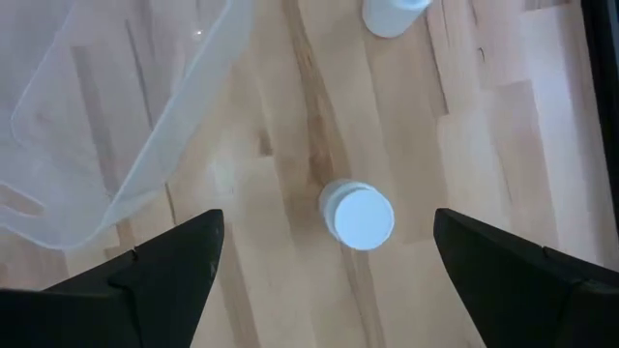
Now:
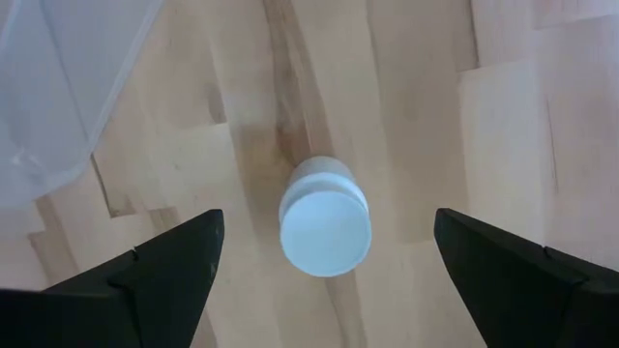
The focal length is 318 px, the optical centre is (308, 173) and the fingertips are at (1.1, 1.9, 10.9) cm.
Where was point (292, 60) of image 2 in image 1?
[320, 111]
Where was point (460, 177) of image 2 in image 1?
[443, 191]
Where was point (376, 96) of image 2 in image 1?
[381, 134]
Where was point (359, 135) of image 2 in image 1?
[370, 163]
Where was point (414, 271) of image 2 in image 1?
[417, 266]
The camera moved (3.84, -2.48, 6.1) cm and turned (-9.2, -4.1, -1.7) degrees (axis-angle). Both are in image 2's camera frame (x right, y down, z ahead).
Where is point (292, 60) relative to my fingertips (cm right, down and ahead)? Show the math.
Same point in image 1: (320, 111)
Lens distortion: small
With the camera's turn undone = (320, 111) rotated by (9.2, 4.1, 1.7) degrees = (347, 56)
Disparity in x = 347 - 292 = 55 px
Pixels from centre = 347 - 308 = 39 px
Depth = (focal length * move right - pixels from centre * move ahead) / disparity = (318 * 3.84 - 39 * 6.1) / 55 = (1221.12 - 237.9) / 55 = 983.22 / 55 = 17.9 cm
Right of the camera = (x - centre x) * depth / focal length = (292 - 308) * 17.9 / 318 = -0.9 cm
Down from the camera = (y - centre y) * depth / focal length = (60 - 173) * 17.9 / 318 = -6.4 cm
Offset = (right, down, depth) - fingertips = (-0.9, -6.4, 17.9) - (1.1, 1.9, 10.9) = (-2.0, -8.3, 7.0) cm
Between the fingers? no
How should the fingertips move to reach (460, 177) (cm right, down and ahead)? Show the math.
Same point in image 1: (443, 191)
Lens distortion: small
With the camera's turn undone = (443, 191) rotated by (9.2, 4.1, 1.7) degrees = (471, 144)
Disparity in y = 144 - 177 = -33 px
Pixels from centre = 144 - 173 = -29 px
Depth = (focal length * move down - pixels from centre * move ahead) / disparity = (318 * (-2.48) - (-29) * 6.1) / (-33) = (-788.64 - (-176.9)) / (-33) = -611.74 / (-33) = 18.5 cm
Right of the camera ~ 9.0 cm
Down from the camera ~ 0.2 cm
Offset = (right, down, depth) - fingertips = (9.0, 0.2, 18.5) - (1.1, 1.9, 10.9) = (7.9, -1.7, 7.6) cm
Between the fingers? no
